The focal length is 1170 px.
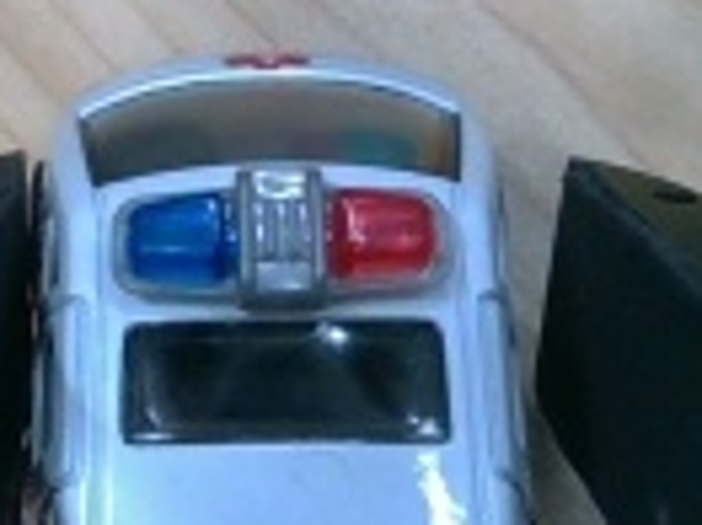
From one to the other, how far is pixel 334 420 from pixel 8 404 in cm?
2.6

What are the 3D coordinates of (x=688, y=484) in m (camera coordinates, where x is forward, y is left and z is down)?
(0.079, -0.021, 0.014)

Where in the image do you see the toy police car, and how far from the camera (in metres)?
[275, 452], 0.077 metres

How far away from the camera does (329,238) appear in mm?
81

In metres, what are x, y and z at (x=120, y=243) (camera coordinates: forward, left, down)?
(0.081, 0.016, -0.001)

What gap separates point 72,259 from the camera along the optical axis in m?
0.08

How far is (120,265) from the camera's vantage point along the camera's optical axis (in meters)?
0.08

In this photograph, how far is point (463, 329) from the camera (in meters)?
0.08

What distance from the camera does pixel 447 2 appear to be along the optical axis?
0.13 meters

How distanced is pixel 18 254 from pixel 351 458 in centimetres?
3.1

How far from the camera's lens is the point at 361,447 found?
7.7cm

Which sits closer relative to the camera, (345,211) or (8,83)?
(345,211)

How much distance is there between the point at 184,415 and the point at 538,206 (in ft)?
0.19

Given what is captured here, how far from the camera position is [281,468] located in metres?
0.08

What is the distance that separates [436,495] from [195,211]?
0.98 inches

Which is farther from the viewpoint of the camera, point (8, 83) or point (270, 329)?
point (8, 83)

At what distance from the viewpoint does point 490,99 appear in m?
0.13
